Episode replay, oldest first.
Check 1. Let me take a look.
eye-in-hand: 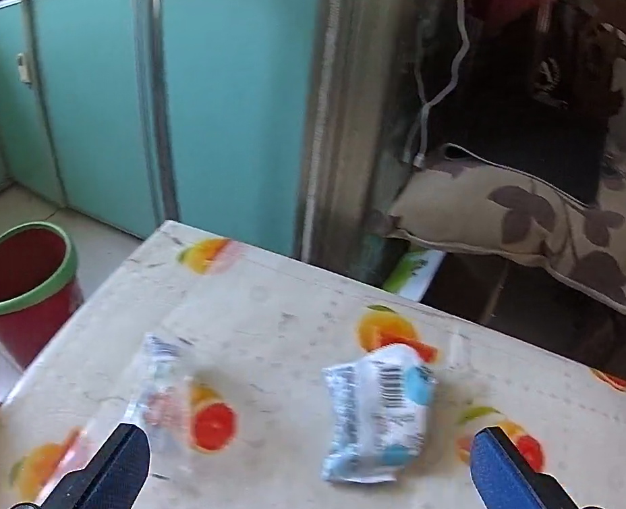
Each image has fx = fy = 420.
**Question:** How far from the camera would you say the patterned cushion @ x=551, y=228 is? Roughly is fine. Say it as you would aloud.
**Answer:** fifty centimetres

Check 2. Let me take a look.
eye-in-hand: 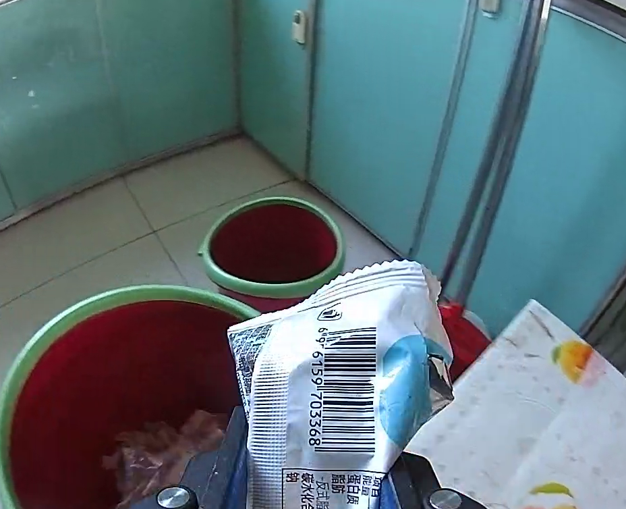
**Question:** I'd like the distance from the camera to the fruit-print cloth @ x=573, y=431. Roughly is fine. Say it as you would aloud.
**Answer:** twenty-seven centimetres

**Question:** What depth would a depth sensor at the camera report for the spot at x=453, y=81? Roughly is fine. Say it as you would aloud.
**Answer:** sixty-nine centimetres

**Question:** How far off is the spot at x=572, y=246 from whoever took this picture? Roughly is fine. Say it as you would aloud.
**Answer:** sixty-one centimetres

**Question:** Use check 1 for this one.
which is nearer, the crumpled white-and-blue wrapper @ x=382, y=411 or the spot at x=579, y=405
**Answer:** the crumpled white-and-blue wrapper @ x=382, y=411

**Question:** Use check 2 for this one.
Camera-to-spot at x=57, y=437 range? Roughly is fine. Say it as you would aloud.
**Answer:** twenty-eight centimetres

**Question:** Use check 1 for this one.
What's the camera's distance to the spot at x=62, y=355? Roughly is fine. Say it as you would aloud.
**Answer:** twenty-nine centimetres

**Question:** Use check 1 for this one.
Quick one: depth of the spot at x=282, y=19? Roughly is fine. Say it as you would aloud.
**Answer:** fifty-five centimetres

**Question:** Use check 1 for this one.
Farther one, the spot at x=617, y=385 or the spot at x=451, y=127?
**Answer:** the spot at x=451, y=127

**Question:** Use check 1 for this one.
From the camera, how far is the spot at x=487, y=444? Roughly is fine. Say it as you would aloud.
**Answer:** ten centimetres

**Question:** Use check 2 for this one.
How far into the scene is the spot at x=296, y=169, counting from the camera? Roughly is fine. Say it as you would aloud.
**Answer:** one hundred twenty-six centimetres

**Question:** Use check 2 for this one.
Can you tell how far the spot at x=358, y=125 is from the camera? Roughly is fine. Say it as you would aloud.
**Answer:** ninety-six centimetres

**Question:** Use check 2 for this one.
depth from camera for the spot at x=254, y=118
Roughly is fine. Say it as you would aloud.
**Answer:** one hundred thirty-seven centimetres

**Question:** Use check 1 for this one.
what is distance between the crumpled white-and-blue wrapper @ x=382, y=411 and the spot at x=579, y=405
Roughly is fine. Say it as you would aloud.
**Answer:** twenty centimetres

